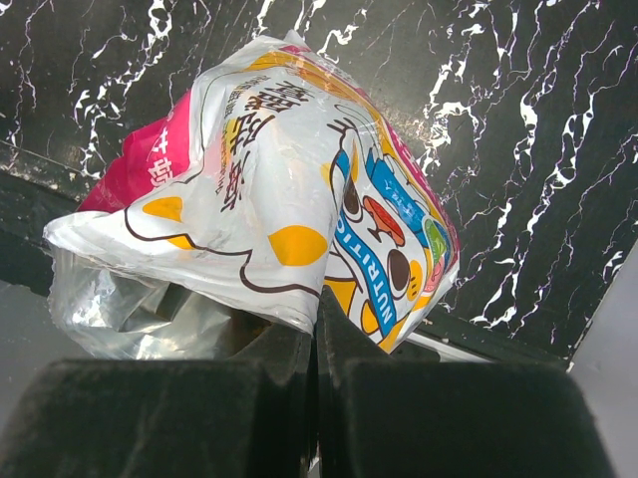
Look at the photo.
For this image, is the point at (587, 312) less than 20cm away from the camera? Answer yes or no.
=> no
Where along the depth axis is the point at (20, 127), counting from the camera in centimetres? Round it.
=> Roughly 41cm.
How far is the point at (507, 140) away from the point at (122, 284) in centimetres? Round it.
=> Close to 40cm.
Estimate depth: the point at (277, 287). I need it in centimetres. Round it.
=> About 11cm from the camera.
